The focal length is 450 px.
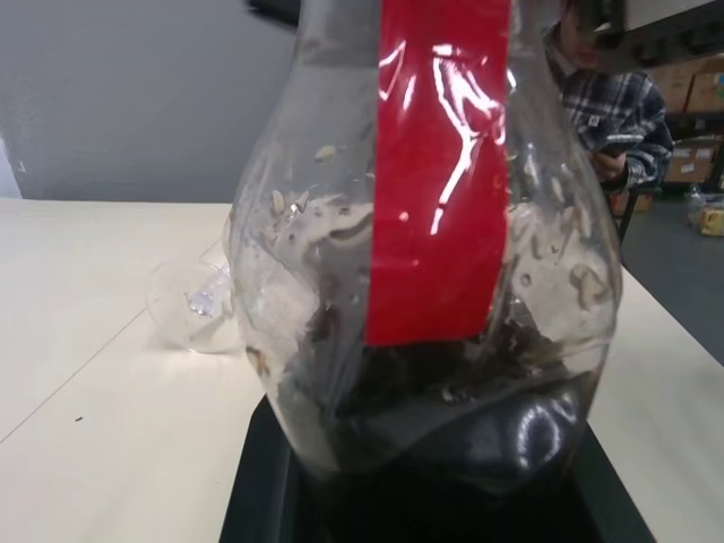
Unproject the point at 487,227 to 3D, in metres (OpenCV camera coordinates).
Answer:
(0.019, -0.007, 0.065)

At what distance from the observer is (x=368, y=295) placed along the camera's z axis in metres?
0.066

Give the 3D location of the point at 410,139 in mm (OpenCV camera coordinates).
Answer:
(7, -20, 65)

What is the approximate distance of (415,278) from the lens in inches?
2.56

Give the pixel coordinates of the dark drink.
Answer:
(455,423)

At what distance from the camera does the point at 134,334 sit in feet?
1.076

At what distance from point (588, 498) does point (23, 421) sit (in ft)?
0.977

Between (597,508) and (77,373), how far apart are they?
12.54 inches

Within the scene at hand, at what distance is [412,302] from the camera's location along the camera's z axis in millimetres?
66

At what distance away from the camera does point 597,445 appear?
0.069m

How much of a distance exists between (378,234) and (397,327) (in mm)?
14

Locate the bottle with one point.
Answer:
(430,225)

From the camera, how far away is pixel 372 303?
0.066 meters

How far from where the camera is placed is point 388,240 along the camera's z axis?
0.214 feet

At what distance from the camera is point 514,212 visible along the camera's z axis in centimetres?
7.3

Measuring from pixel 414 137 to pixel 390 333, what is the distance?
0.095 ft

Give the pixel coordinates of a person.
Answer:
(600, 92)
